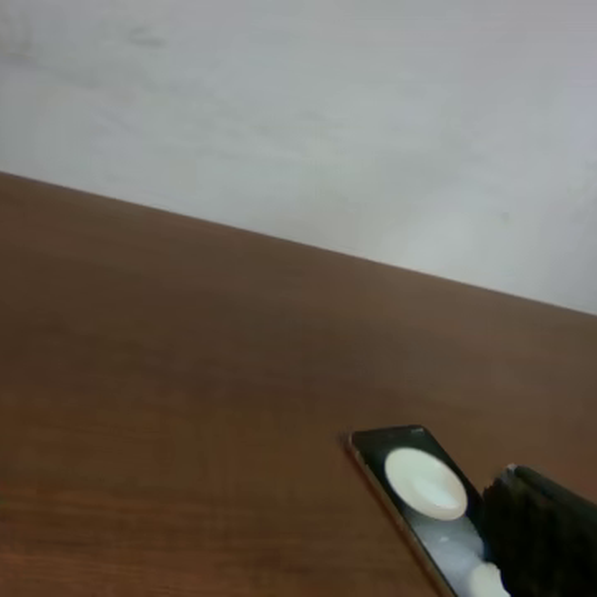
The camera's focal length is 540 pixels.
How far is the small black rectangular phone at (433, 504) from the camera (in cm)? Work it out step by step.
Real size ≈ 10.5 cm
Opposite edges: (385, 429), (475, 568)
Size in the image = sqrt((475 - 385)^2 + (568 - 429)^2) = 166 px
Distance from the camera = focal length * real size / size in the image = 540 * 10.5 / 166 = 34.2 cm
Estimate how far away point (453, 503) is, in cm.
34.3
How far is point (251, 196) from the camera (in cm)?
61.5
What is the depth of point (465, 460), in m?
0.395
